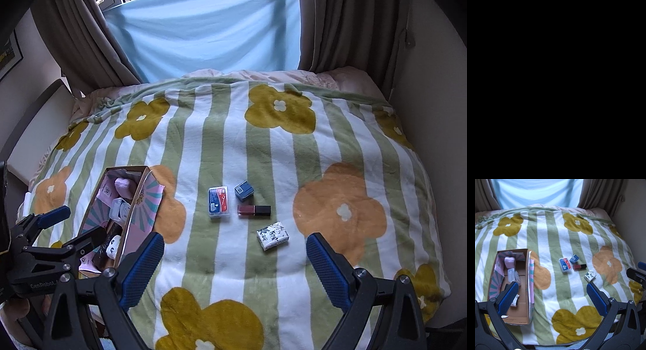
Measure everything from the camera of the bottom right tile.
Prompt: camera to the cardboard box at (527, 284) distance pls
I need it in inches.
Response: 10.4 in

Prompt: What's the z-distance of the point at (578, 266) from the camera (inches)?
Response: 17.5 in

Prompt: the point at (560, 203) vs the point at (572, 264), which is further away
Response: The point at (560, 203)

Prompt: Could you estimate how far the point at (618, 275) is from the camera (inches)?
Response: 18.2 in

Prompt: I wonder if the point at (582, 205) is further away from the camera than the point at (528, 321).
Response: Yes

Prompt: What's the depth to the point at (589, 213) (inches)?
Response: 28.8 in

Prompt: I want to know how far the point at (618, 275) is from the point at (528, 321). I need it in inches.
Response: 22.8 in

